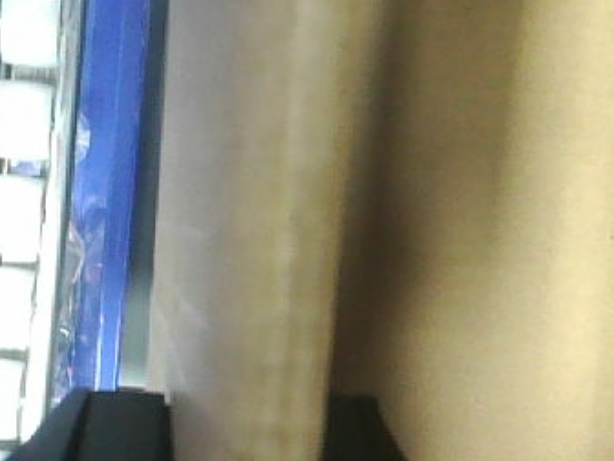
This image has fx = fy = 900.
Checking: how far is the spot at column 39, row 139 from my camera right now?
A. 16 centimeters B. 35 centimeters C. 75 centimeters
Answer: B.
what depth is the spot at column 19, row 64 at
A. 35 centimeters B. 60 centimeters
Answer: A.
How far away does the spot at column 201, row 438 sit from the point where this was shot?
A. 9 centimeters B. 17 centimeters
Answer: A.
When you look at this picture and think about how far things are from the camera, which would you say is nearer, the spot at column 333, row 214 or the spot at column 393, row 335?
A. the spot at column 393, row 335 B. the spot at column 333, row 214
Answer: B.
